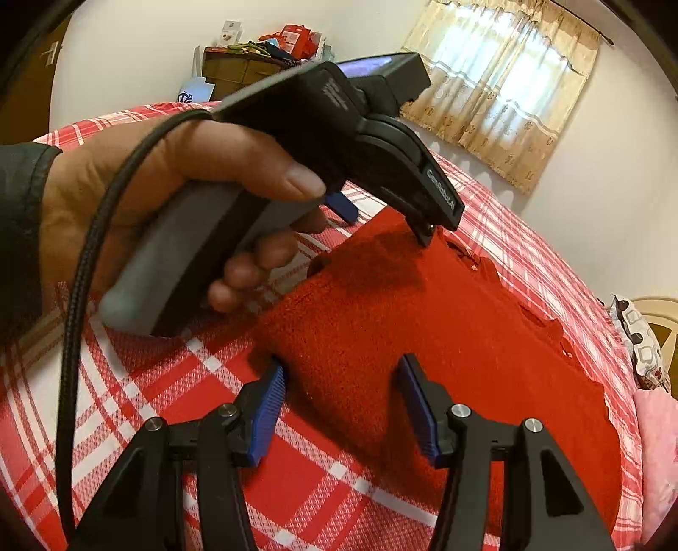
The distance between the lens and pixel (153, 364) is 3.4in.
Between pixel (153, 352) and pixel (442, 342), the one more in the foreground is pixel (153, 352).
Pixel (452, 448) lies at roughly 2.4in from the camera.
